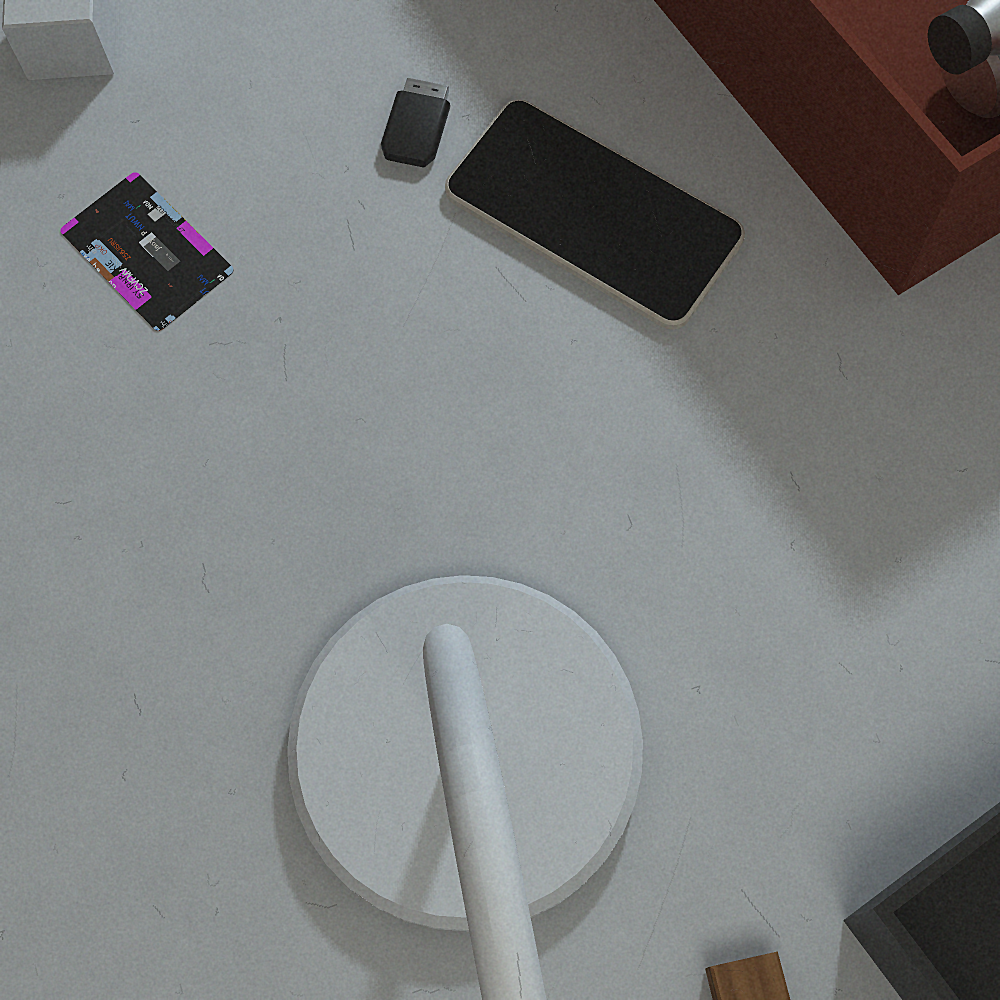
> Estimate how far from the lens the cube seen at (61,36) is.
about 82.0 cm
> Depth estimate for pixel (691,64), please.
about 85.2 cm
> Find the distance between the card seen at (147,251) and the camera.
about 81.5 cm
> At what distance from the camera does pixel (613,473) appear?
about 76.8 cm
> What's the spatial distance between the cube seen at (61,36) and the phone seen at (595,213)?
about 30.6 cm
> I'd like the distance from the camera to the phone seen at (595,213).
about 81.1 cm
